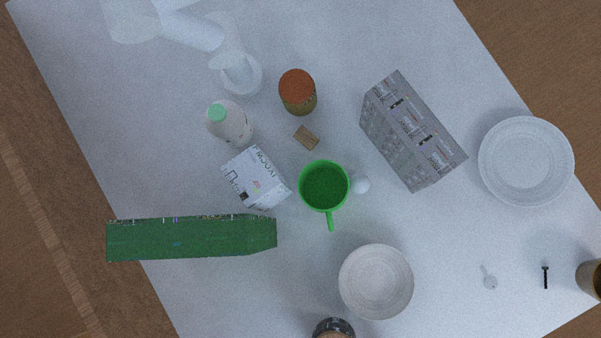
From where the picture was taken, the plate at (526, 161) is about 89 centimeters away.
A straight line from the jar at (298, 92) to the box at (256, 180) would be 20 centimeters long.
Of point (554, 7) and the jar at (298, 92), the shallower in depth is the jar at (298, 92).
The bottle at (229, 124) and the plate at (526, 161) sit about 56 centimeters from each other.
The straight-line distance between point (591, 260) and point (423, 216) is 29 centimeters.
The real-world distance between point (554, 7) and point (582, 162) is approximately 61 centimeters.
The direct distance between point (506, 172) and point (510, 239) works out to 13 centimeters.
